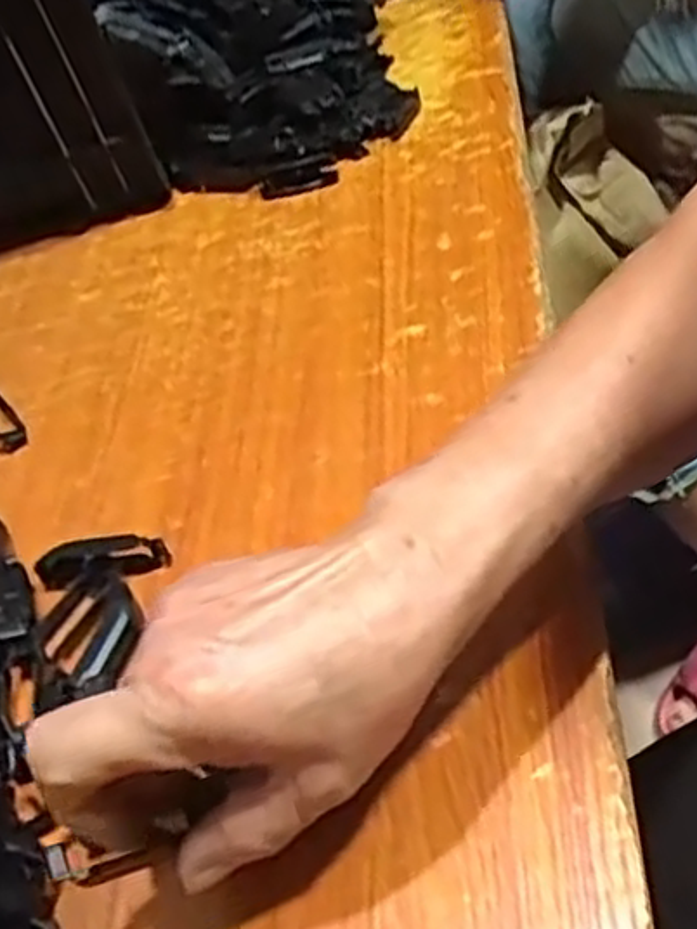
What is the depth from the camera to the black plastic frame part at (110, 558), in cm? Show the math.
Edge pixels: (34, 571), (166, 547)
Real size across the line of sight ~ 5.8 cm
Size in the image = sqrt((166 - 34)**2 + (571 - 547)**2) = 134 px
Focal length ~ 1060 px
Depth = focal length * real size / size in the image = 1060 * 5.8 / 134 = 45.9 cm
